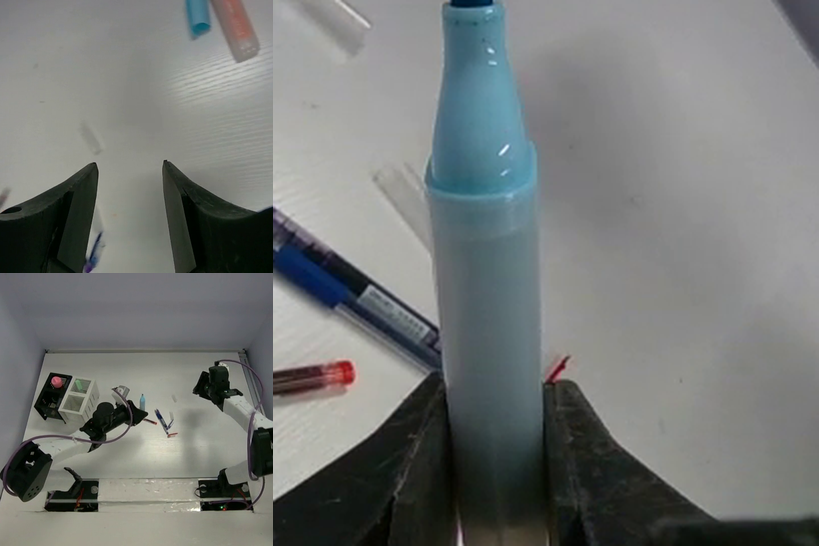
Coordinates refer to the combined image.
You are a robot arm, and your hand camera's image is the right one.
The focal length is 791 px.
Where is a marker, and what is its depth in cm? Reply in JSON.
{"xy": [487, 273], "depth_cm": 10.0}
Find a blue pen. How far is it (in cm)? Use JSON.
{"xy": [302, 267], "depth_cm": 29.1}
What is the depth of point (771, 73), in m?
0.57
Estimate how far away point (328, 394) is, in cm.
28.7
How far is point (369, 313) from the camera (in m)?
0.30
